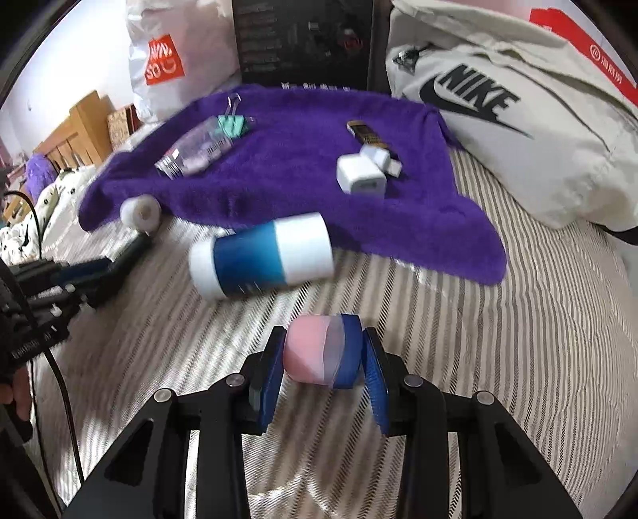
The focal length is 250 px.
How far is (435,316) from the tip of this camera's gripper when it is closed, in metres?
0.066

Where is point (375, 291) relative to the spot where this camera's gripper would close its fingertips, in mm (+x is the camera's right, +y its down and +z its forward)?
(29, -24, 14)

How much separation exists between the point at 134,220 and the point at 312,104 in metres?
0.241

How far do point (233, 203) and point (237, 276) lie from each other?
0.185ft

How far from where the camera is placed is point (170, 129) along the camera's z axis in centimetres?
23.6

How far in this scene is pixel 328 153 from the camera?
0.697ft

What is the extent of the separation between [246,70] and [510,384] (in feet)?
1.638

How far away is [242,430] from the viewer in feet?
0.204

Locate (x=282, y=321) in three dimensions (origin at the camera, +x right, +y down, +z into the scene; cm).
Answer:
(-2.3, 2.8, 13.4)

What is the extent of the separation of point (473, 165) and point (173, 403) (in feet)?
1.036

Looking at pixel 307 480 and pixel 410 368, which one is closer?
pixel 307 480

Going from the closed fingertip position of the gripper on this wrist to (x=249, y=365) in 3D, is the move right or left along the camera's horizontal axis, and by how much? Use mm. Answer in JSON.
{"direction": "left", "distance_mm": 30}

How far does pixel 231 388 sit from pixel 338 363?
0.159 feet

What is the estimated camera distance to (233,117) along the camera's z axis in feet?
0.752

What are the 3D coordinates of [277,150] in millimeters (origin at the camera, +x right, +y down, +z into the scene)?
(-46, -118, 217)

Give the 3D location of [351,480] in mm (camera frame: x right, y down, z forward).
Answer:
(13, 102, 87)

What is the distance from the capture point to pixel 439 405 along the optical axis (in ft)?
0.203

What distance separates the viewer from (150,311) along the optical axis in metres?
0.135

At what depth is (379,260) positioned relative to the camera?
0.505ft

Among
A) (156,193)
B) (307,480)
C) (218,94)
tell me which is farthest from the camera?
(218,94)

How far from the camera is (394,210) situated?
0.128 m

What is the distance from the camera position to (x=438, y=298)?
0.139 m

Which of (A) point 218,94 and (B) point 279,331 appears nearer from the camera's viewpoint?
(B) point 279,331

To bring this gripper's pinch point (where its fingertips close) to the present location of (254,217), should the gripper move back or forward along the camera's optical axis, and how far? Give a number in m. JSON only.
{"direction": "forward", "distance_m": 0.026}

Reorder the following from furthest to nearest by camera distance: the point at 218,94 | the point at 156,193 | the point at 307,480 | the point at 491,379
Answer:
the point at 218,94, the point at 156,193, the point at 491,379, the point at 307,480

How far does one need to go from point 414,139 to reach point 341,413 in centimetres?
25.6

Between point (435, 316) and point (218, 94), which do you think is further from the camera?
point (218, 94)
